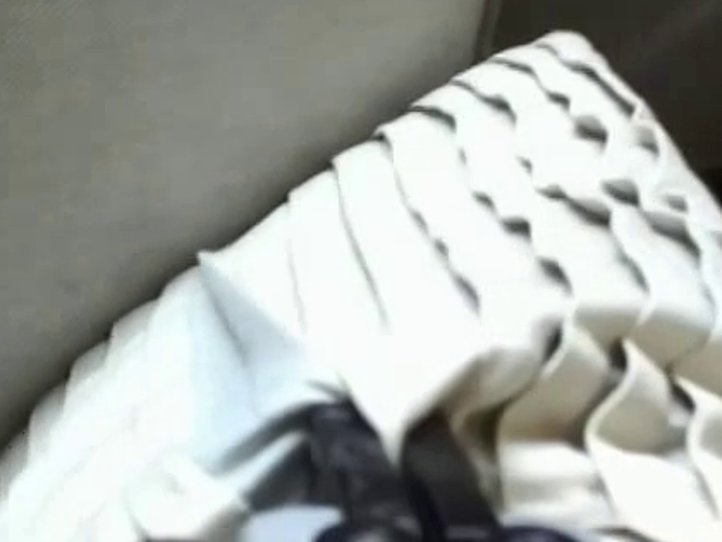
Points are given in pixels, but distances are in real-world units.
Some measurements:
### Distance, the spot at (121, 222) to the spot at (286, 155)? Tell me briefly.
It comes to 5 cm.

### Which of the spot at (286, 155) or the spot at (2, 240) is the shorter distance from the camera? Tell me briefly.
The spot at (2, 240), I think.

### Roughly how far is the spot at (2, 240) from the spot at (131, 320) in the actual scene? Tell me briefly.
4 cm or so.

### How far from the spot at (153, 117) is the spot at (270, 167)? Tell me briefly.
4 cm

